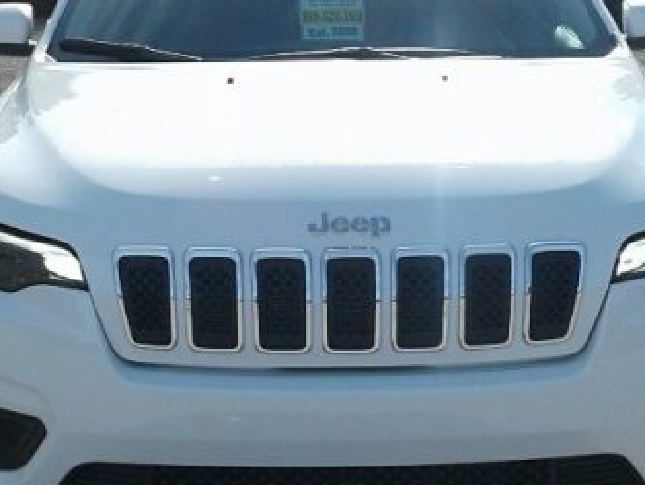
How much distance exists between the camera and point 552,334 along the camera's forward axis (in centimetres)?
286

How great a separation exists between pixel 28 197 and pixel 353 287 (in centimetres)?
78

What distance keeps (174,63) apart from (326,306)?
1366mm

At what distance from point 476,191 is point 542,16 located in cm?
151

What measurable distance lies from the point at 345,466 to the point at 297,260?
0.43 m

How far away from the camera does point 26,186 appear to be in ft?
10.2

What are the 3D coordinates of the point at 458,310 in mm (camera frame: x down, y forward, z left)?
(139, 2828, -279)

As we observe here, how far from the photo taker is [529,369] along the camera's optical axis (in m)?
2.84

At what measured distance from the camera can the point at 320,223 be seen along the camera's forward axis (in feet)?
9.42

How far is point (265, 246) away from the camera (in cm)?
284

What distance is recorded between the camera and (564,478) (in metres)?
2.89

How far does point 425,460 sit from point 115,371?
655 mm

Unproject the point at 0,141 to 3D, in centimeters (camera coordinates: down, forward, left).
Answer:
(-25, 343, 80)

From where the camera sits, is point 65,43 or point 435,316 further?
point 65,43

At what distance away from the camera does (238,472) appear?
2.81m

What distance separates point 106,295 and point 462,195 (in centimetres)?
78

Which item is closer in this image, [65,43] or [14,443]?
[14,443]

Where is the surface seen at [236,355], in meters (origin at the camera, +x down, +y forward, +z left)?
(0.23, 2.83, 0.17)

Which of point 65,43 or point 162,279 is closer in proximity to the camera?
point 162,279

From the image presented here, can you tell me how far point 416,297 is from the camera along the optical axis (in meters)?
2.83

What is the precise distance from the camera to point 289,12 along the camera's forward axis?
4.21m
